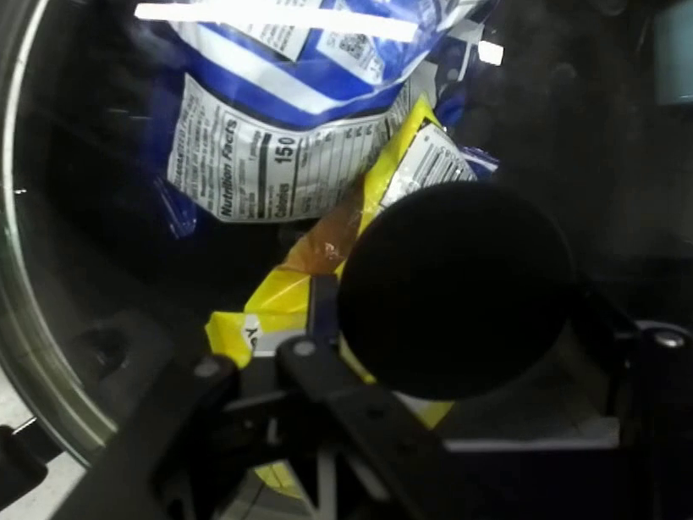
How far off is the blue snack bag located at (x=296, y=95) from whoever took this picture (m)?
0.192
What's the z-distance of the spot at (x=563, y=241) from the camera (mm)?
149
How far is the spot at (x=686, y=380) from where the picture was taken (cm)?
10.1
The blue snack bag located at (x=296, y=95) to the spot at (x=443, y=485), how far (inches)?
5.6
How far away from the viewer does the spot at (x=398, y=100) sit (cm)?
20.4
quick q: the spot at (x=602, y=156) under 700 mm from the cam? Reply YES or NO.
YES
